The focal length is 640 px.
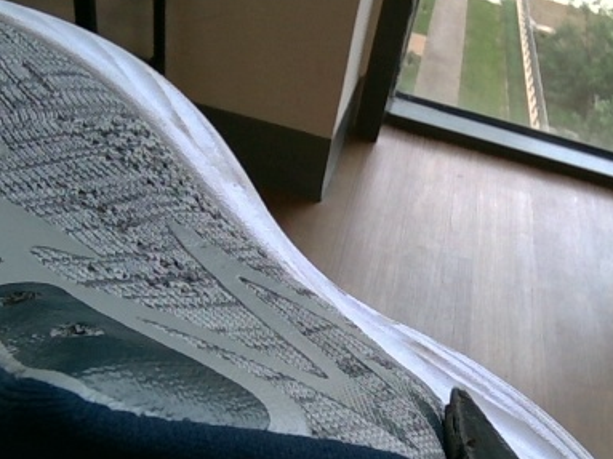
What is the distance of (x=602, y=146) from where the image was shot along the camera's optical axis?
1177 millimetres

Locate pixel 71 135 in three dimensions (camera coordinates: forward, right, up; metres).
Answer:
(0.140, -0.048, 0.019)

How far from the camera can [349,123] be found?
113.0 cm

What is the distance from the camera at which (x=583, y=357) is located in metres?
0.83

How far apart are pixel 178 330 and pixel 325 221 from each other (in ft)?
2.87

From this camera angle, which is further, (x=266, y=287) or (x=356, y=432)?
(x=266, y=287)

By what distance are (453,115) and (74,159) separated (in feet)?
3.81

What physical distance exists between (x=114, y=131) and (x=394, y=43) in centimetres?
96.8

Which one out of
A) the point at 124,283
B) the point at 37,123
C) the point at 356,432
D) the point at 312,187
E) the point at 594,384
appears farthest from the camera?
the point at 312,187

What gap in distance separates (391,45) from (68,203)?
0.99 meters

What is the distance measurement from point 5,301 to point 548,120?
47.30 inches

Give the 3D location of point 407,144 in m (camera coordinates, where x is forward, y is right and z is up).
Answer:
(1.198, 0.191, 0.159)

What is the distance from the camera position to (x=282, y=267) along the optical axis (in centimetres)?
12.4

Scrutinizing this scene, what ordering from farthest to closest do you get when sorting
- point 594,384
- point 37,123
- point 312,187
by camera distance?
point 312,187, point 594,384, point 37,123

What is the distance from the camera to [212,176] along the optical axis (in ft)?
0.47

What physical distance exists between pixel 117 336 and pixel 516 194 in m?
1.14

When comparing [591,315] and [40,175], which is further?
[591,315]

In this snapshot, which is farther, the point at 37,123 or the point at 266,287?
the point at 37,123

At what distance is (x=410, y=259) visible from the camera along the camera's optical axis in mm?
925

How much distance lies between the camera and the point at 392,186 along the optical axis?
3.521 feet

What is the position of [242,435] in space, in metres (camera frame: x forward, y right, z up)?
(0.067, -0.007, -0.022)

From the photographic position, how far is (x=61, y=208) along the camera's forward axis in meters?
0.12

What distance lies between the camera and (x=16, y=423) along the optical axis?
0.213 feet
